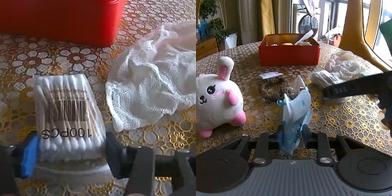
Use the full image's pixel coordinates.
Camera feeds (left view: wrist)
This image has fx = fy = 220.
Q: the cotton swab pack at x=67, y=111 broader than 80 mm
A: no
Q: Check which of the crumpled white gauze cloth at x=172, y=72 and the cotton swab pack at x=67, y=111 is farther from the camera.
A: the crumpled white gauze cloth
